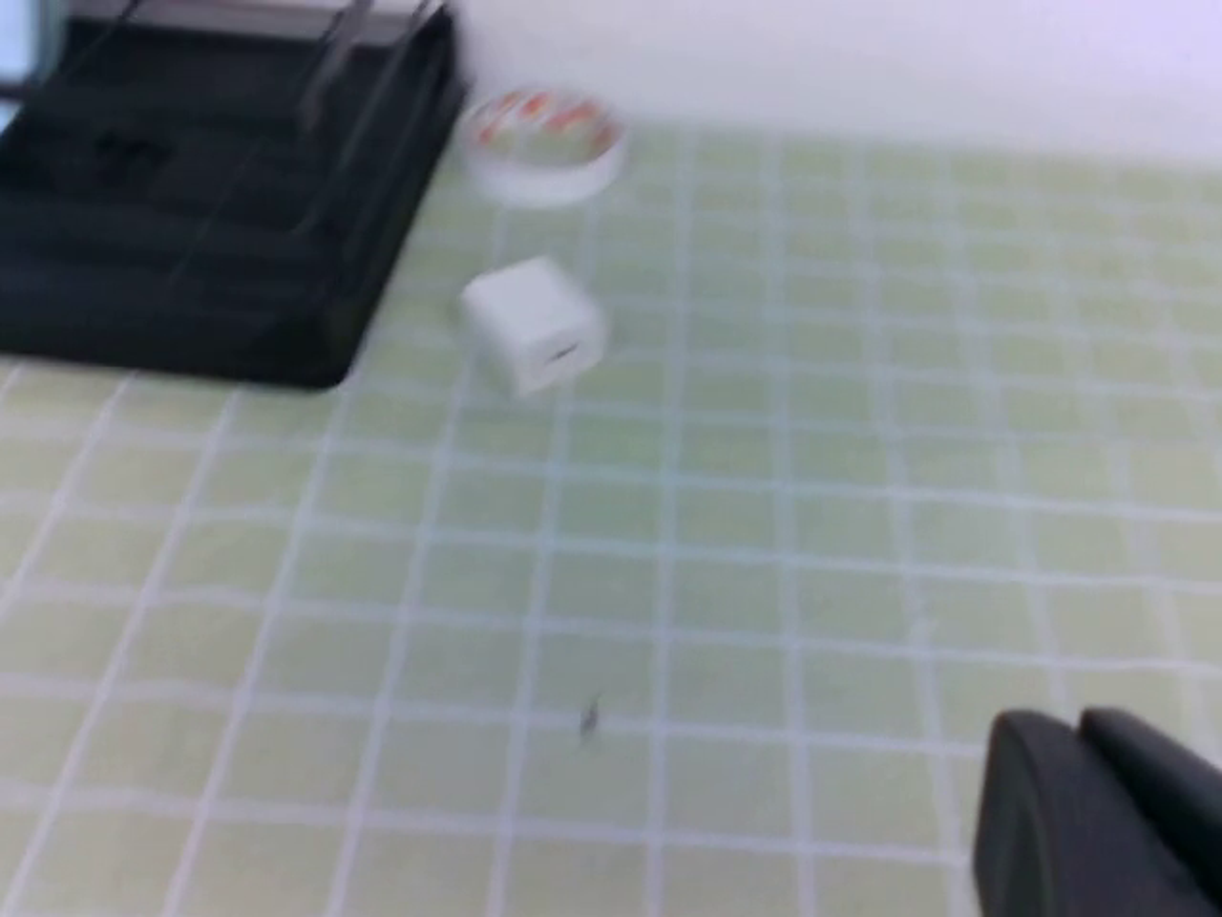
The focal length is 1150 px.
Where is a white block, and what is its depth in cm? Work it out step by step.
Pixel: (537, 323)
Endpoints: (498, 271), (574, 374)
Span in the image = sqrt((574 - 498)^2 + (374 - 271)^2) = 128 px
Actual span: about 6.1 cm
Depth = focal length * actual span / span in the image = 1150 * 6.1 / 128 = 54.8 cm
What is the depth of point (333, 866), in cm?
37.5
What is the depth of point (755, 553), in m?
0.481
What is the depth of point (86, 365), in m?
0.521
